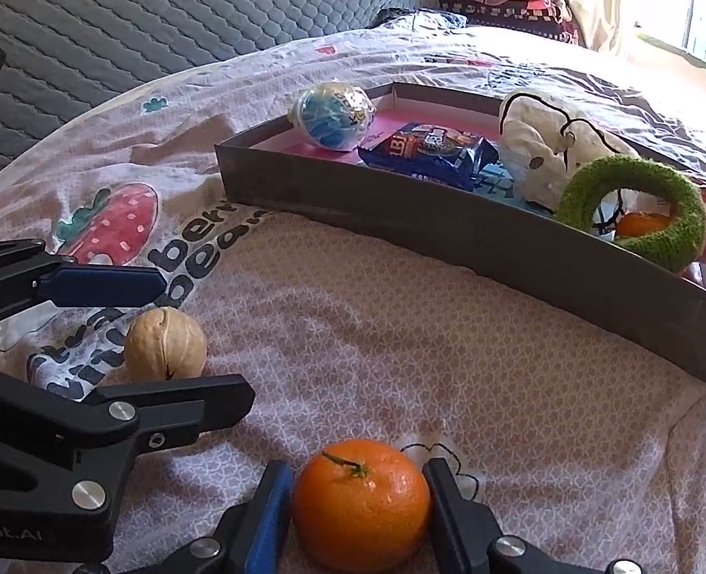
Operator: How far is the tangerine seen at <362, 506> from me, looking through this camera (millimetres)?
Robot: ~83 mm
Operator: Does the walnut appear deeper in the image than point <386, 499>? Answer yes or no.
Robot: yes
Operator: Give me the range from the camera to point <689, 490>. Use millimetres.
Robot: ~87 mm
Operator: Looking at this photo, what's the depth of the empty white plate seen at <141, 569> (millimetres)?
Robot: I don't see any empty white plate in this image.
